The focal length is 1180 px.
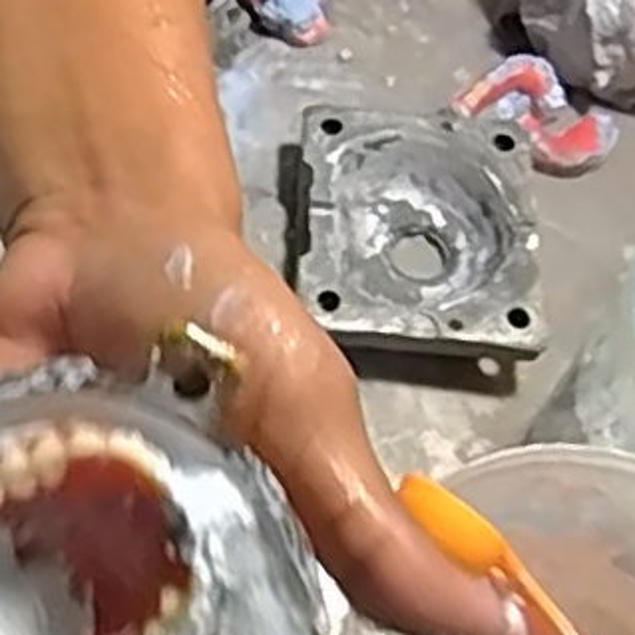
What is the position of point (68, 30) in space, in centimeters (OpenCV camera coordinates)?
(-6.8, -7.9, 31.4)

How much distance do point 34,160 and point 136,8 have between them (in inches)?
1.99

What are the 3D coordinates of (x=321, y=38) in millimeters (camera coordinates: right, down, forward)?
(2, -158, 658)

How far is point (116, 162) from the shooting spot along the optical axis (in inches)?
11.55

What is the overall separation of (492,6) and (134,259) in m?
0.486

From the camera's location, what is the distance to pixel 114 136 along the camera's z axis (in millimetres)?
296

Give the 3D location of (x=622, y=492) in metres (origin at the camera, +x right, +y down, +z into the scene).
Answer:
(0.103, 0.059, 0.423)

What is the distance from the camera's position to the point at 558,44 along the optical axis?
0.647m

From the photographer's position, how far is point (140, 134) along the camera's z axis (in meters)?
0.296

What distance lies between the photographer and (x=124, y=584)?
232 mm

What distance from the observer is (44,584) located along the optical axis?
239 millimetres

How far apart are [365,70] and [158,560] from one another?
471mm

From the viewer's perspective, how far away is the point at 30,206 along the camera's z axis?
29.7 cm

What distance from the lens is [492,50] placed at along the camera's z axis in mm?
681

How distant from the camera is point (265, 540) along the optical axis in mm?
235

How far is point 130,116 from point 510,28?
1.425 feet
